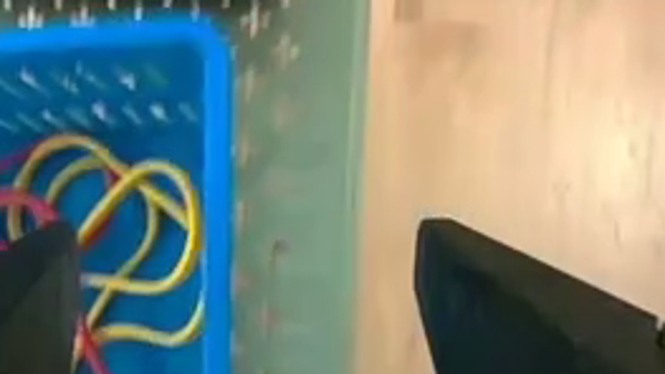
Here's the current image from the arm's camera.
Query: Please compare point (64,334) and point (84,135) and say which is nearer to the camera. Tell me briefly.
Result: Point (64,334) is the nearer one.
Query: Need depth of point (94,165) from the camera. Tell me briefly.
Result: Estimated at 203 mm.
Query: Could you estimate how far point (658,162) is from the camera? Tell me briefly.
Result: Looks like 337 mm.
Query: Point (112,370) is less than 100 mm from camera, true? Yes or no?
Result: No
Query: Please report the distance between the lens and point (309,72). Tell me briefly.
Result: Roughly 201 mm.
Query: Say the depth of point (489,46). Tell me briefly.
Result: Roughly 349 mm.
